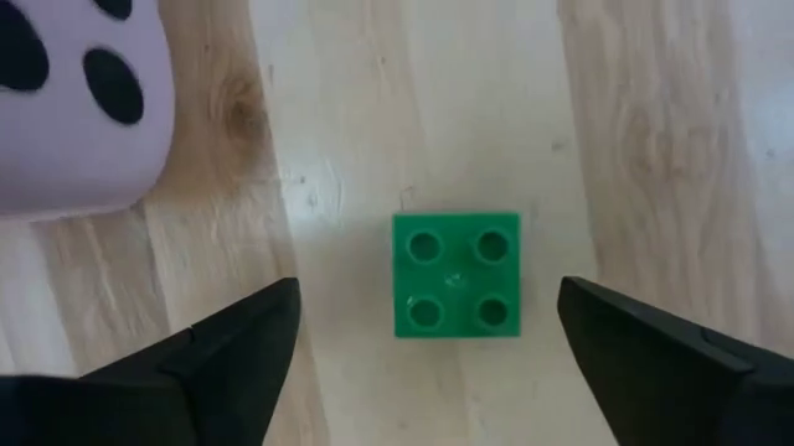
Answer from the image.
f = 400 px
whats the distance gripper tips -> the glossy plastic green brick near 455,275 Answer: The fingertips are 1.5cm from the glossy plastic green brick near 455,275.
